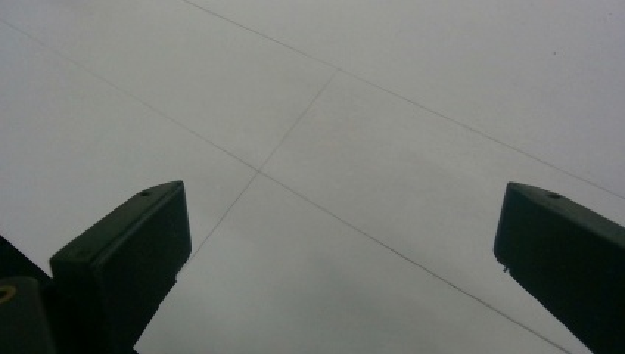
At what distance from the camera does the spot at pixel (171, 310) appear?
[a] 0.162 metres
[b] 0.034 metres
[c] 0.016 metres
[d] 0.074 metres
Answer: a
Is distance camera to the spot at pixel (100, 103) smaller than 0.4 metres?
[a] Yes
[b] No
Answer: a
